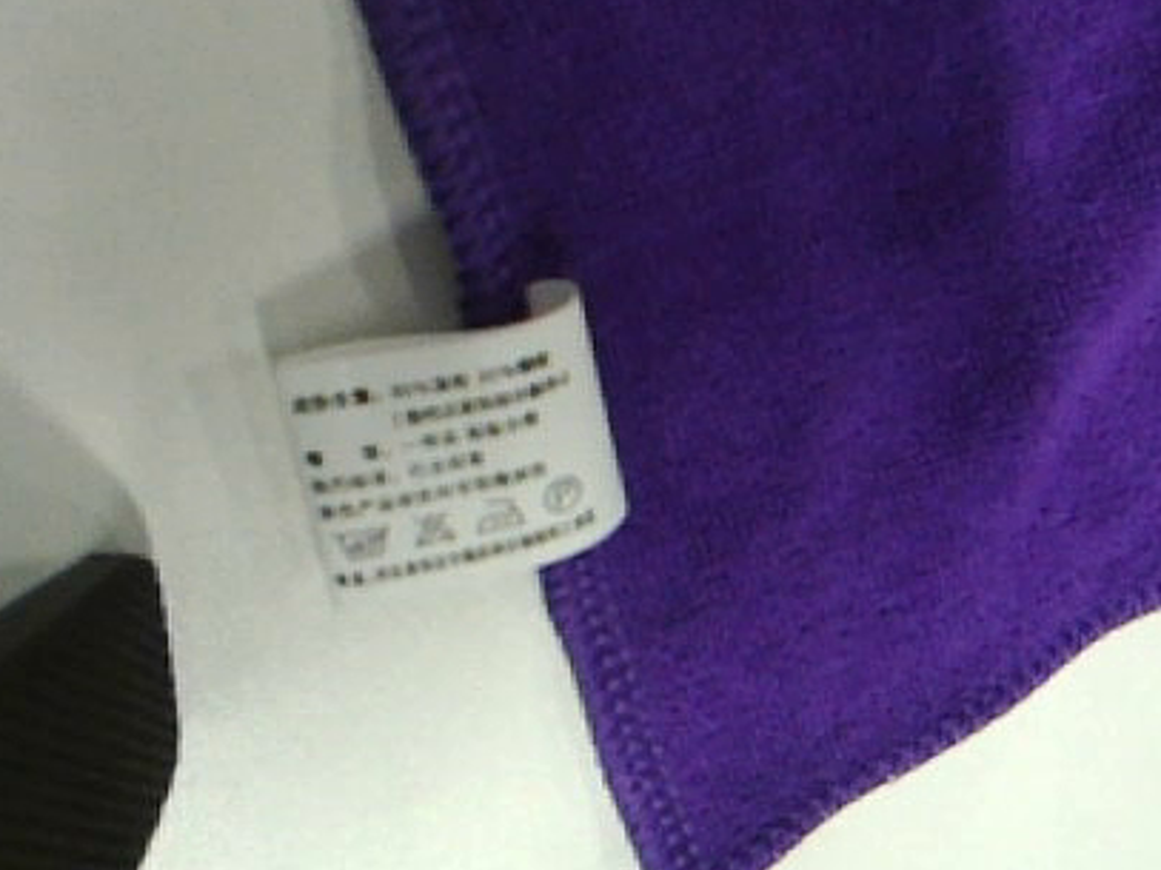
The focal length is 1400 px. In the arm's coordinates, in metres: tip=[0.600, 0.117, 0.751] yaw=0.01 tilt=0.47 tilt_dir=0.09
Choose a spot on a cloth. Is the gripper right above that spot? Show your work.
Cloth: at (996, 92)
Spot straight below the gripper: (597, 536)
Gap right in the picture ≈ 0.045 m
Gap up in the picture ≈ 0.041 m
Picture right, in the arm's axes = (cos(yaw), sin(yaw)) = (cos(0.01), sin(0.01)) = (1.000, 0.010)
Picture up, in the arm's axes = (-sin(yaw), cos(yaw)) = (-0.010, 1.000)
Move = gap right × picture right + gap up × picture up = 0.045 × (1.000, 0.010) + 0.041 × (-0.010, 1.000) = (0.045, 0.041) m
Goal = tip + move = (0.600, 0.117) + (0.045, 0.041) = (0.645, 0.158) m
Length of the move = √(0.045² + 0.041²) = 0.061 m
Lined up (within 0.02 m)? 0.061 ≥ 0.02, so no
